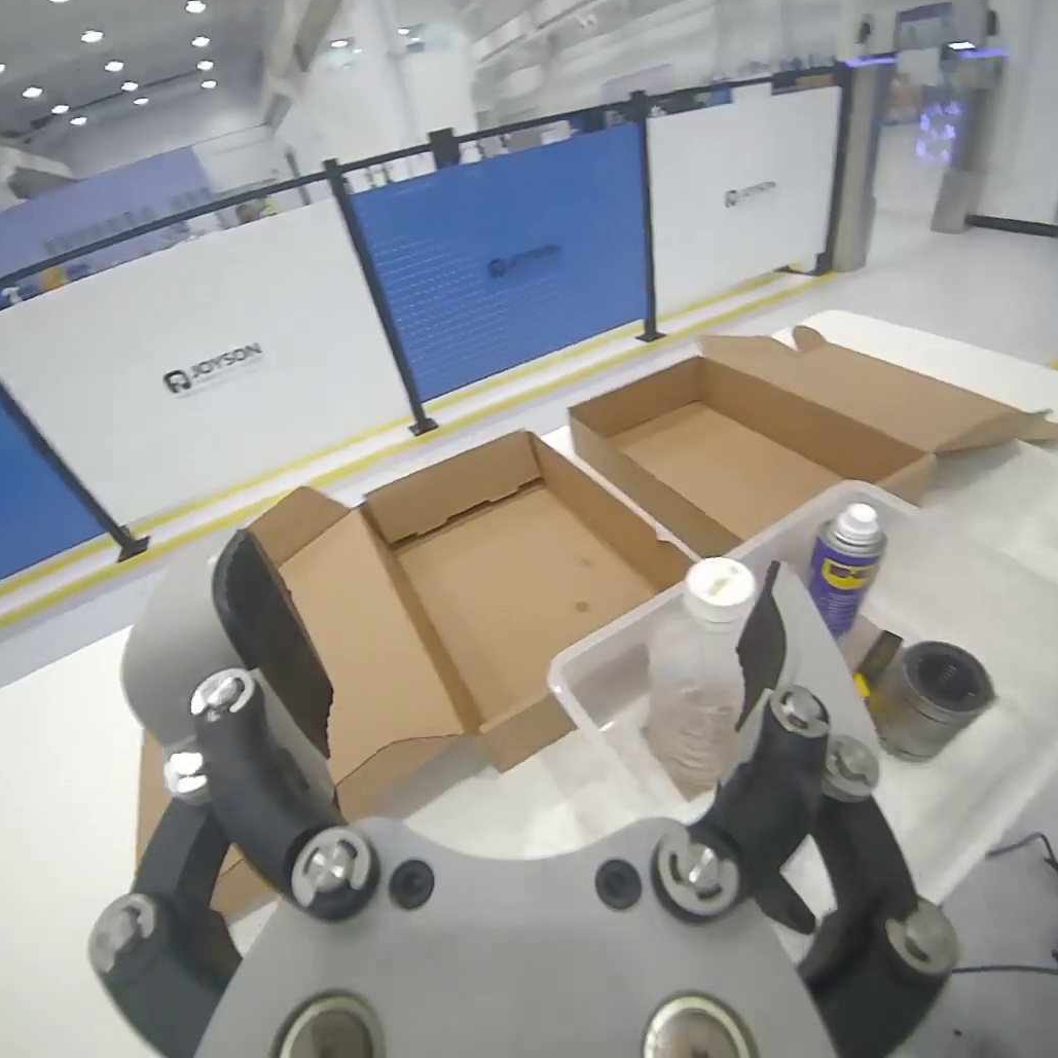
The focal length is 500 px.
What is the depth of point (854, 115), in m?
2.50
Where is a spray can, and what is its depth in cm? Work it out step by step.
Location: (850, 543)
Endpoints: (813, 553), (872, 579)
Size in pixels = √((872 − 813)² + (579 − 553)²) = 64 px
True size ≈ 4.3 cm
Distance = focal length × true size / size in pixels = 500 × 4.3 / 64 = 33.6 cm
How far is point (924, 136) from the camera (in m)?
3.12
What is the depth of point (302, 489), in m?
0.51
